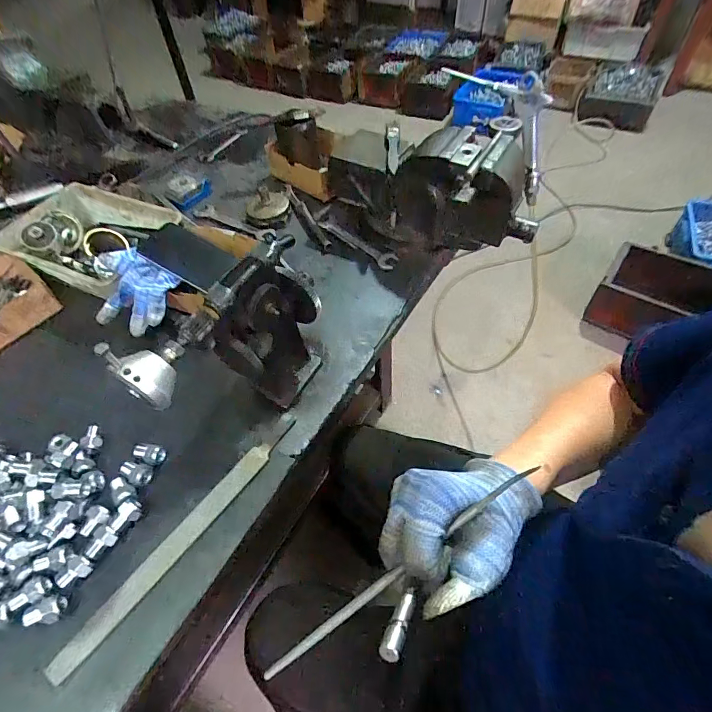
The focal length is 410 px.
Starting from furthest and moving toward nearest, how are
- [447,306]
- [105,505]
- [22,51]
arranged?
[447,306] > [22,51] > [105,505]

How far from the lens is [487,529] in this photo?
0.788 ft

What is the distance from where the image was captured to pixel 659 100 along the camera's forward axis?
2035mm

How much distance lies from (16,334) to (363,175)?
1.784 feet

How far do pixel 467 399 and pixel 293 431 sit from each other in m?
0.762

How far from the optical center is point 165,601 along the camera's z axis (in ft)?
1.254

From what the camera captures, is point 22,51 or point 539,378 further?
point 539,378

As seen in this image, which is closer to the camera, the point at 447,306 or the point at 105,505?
the point at 105,505

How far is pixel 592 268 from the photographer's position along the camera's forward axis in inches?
60.44

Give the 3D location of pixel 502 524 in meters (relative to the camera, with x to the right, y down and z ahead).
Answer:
(0.088, 0.101, 0.243)

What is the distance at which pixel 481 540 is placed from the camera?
0.237 m

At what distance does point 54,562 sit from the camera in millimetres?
387

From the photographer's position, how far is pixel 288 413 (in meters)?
0.489

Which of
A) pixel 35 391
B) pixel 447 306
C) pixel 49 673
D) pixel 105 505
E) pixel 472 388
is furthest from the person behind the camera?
pixel 447 306

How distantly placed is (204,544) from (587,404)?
392mm

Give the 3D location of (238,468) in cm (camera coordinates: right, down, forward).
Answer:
(-13.0, 12.4, 44.9)

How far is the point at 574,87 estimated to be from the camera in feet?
6.290

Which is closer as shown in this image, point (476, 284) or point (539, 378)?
point (539, 378)

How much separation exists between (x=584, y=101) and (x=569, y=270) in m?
1.090

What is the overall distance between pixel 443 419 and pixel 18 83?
3.978 feet

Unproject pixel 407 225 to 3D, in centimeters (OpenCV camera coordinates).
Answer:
(8.1, -20.4, 63.6)

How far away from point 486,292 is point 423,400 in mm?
449

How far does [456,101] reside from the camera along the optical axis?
76.70 inches
